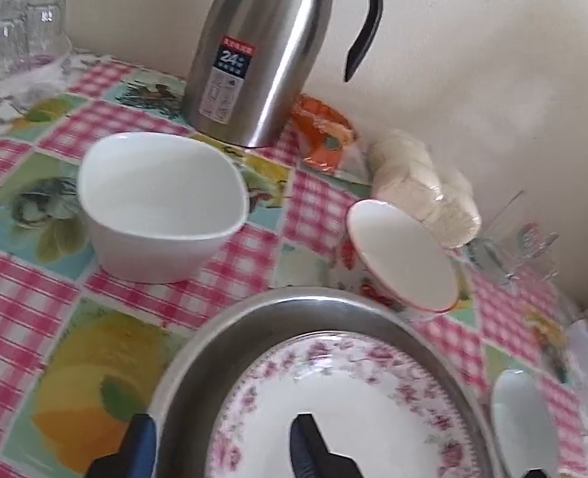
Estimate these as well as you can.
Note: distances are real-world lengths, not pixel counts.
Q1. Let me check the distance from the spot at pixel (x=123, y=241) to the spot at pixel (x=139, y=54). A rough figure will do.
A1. Around 0.45 m.

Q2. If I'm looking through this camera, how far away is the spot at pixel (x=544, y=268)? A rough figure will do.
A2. Around 0.62 m.

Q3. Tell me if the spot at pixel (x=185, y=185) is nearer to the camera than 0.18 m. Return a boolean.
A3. False

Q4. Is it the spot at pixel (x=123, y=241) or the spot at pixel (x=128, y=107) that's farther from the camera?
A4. The spot at pixel (x=128, y=107).

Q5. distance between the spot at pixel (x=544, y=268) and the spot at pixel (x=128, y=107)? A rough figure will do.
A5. Around 0.71 m.

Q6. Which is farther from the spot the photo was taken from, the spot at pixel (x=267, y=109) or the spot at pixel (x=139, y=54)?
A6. The spot at pixel (x=139, y=54).

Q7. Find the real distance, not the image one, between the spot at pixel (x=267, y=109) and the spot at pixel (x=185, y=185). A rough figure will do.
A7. Around 0.16 m.

